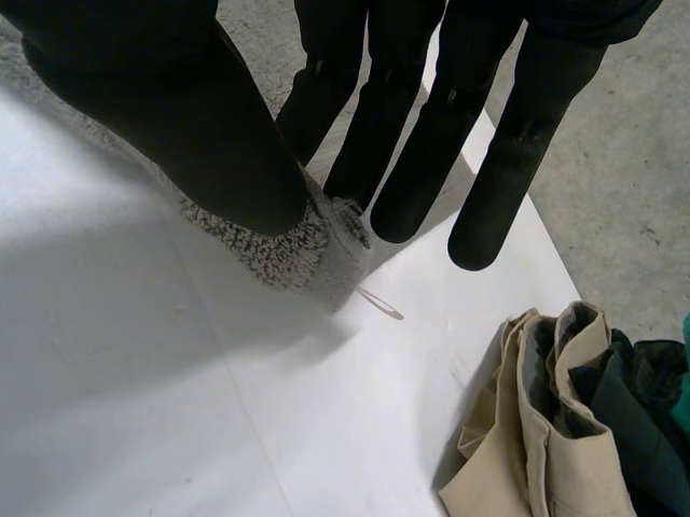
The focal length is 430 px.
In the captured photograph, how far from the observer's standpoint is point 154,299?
16.7 centimetres

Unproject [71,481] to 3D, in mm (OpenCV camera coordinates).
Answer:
(-85, 72, 132)

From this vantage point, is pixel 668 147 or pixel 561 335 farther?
pixel 668 147

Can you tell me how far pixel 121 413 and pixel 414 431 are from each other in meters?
0.159

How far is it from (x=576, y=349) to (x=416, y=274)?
11.5cm

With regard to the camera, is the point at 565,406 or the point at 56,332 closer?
the point at 56,332

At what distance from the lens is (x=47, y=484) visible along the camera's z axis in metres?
0.129

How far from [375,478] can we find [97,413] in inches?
5.31

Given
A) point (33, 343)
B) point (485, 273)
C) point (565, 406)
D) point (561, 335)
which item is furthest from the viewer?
point (485, 273)

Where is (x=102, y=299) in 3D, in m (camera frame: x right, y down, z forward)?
(-0.087, 0.017, 0.155)

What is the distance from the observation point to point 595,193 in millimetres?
553

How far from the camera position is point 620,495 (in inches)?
7.33

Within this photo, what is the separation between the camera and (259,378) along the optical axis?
0.187 meters

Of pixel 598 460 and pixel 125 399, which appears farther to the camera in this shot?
pixel 598 460

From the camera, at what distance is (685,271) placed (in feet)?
1.686

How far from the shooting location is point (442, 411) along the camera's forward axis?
26.6cm

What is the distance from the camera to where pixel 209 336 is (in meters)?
0.177

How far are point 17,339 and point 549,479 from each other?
0.743 ft

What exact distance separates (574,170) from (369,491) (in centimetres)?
51.8

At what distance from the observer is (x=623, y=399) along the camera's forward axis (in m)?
0.223

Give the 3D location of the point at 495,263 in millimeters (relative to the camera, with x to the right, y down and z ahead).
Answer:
(150, 8, 414)

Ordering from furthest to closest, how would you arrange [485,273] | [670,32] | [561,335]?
[670,32], [485,273], [561,335]

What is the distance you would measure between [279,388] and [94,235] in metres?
0.100
